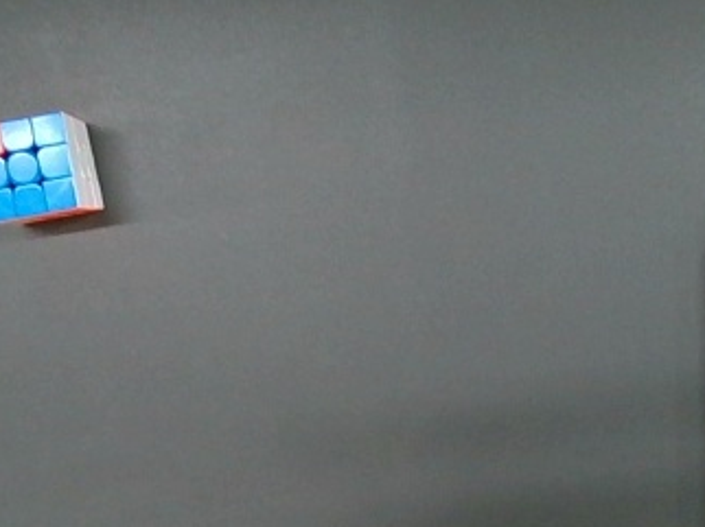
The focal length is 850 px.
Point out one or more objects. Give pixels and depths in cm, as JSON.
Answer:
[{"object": "colour cube", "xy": [36, 167], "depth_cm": 48.3}]

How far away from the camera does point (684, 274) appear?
0.56 m

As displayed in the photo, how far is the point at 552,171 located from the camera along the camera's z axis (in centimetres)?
55.2

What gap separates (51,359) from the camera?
544 mm

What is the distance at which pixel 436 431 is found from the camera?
0.56 m

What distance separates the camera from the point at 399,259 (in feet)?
1.81

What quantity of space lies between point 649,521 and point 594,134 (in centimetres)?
25.7

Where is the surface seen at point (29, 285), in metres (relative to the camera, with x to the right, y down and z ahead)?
(-0.210, 0.014, 0.542)

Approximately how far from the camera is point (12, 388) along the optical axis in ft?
1.78

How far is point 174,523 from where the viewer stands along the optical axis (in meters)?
0.55

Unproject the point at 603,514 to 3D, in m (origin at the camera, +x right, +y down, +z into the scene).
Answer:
(0.168, 0.169, 0.561)

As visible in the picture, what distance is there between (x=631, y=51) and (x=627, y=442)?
24.7 cm

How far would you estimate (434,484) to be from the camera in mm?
556

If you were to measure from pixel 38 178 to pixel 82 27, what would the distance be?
0.11 m

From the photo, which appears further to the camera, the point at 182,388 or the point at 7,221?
the point at 182,388

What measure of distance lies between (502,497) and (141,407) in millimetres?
248
